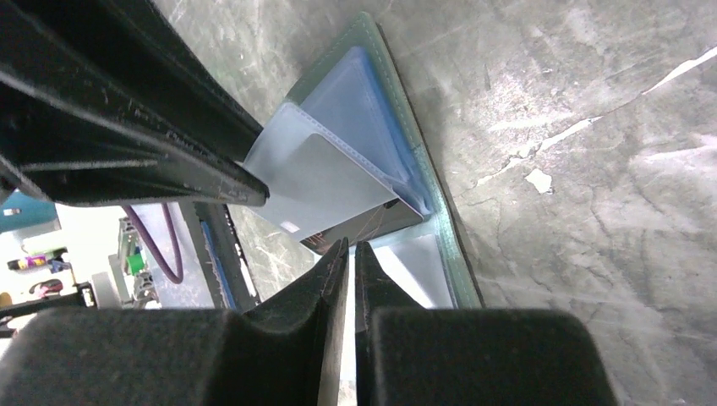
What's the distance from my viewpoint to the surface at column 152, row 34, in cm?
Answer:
Its depth is about 12 cm.
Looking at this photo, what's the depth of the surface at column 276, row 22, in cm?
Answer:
Somewhere near 20 cm.
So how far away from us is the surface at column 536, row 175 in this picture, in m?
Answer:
Approximately 0.11 m.
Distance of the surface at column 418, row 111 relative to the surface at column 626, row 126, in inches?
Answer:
approx 3 in
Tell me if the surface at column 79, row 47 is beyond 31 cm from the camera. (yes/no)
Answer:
no
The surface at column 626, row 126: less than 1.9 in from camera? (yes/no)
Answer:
no
